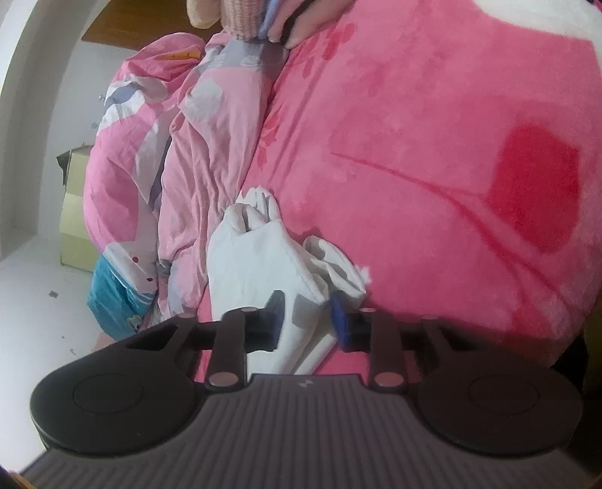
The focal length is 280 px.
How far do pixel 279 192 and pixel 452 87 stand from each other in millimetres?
236

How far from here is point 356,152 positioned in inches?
7.58

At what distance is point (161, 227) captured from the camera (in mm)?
721

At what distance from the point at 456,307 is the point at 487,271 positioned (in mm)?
20

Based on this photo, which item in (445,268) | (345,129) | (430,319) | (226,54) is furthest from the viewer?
(226,54)

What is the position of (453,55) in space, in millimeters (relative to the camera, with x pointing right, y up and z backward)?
(83, 101, -119)

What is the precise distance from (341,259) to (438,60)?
138mm

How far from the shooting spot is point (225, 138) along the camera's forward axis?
535mm

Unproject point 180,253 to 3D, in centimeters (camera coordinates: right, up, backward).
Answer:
(-34.5, -5.3, -71.4)

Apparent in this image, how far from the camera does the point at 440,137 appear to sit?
12.4cm

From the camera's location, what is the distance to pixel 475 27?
4.03 inches

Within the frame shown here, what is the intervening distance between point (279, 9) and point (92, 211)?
0.763m

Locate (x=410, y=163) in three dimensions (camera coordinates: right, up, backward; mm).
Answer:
(57, 38, -141)

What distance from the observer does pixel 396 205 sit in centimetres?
14.5

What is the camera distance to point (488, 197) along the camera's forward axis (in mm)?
96

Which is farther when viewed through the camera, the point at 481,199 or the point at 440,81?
the point at 440,81

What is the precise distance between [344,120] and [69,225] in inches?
100.45

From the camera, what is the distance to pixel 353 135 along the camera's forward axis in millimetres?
203

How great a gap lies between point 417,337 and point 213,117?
0.577 meters

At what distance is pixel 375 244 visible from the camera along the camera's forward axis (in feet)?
0.503

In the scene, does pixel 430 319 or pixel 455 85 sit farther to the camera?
pixel 455 85

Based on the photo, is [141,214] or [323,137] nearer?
[323,137]

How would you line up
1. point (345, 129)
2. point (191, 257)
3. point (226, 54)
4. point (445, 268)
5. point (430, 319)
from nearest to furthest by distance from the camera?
1. point (430, 319)
2. point (445, 268)
3. point (345, 129)
4. point (226, 54)
5. point (191, 257)
